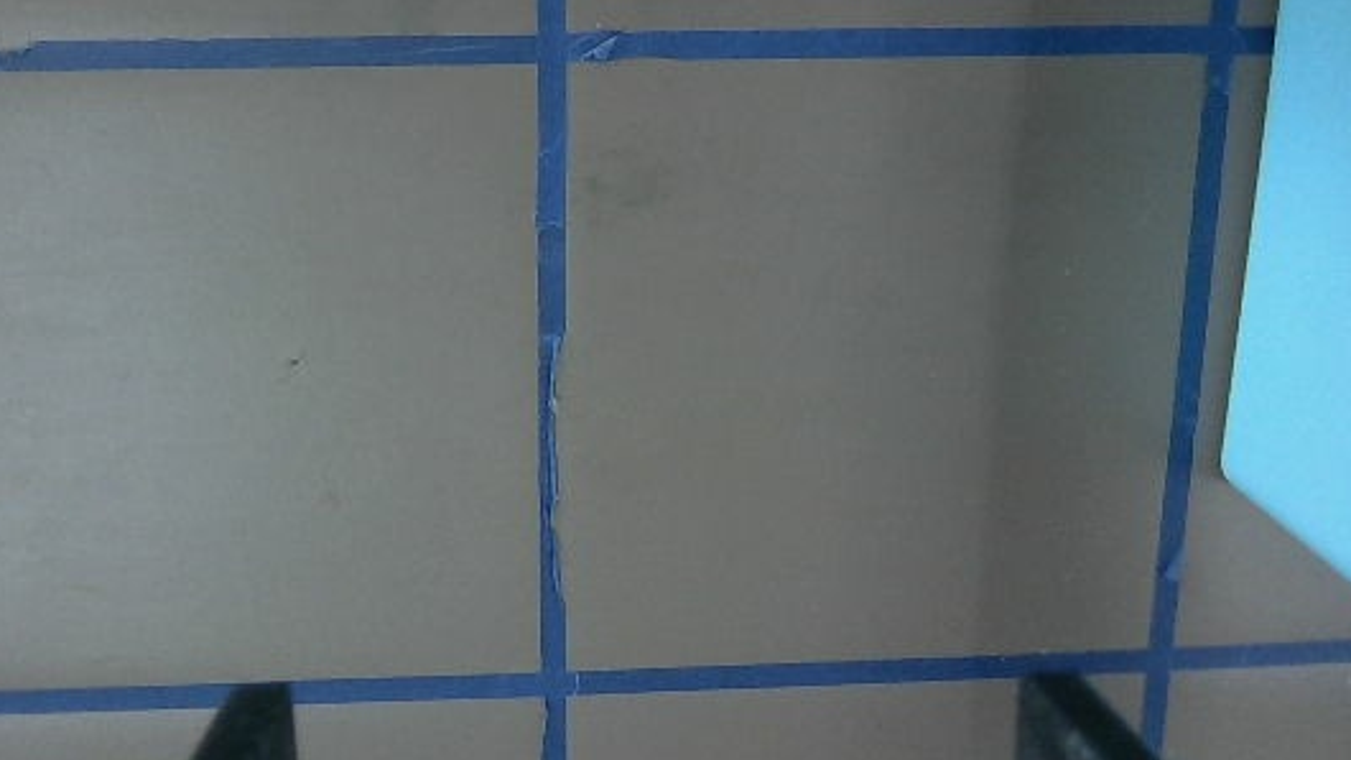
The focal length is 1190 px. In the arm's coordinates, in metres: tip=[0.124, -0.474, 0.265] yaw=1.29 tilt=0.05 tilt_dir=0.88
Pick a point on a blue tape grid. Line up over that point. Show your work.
Blue tape grid: at (1222, 39)
Spot straight below the gripper: (560, 337)
Offset right in the image ≈ 0.235 m
Offset up in the image ≈ 0.102 m
Image right, in the arm's axes = (cos(yaw), sin(yaw)) = (cos(1.29), sin(1.29)) = (0.277, 0.961)
Image up, in the arm's axes = (-sin(yaw), cos(yaw)) = (-0.961, 0.277)
Move = offset right × image right + offset up × image up = 0.235 × (0.277, 0.961) + 0.102 × (-0.961, 0.277) = (-0.033, 0.254) m
Target = tip + move = (0.124, -0.474) + (-0.033, 0.254) = (0.091, -0.220) m
Length of the move = √((-0.033)² + 0.254²) = 0.256 m
Lined up before the move (within 0.02 m)? 0.256 ≥ 0.02, so no
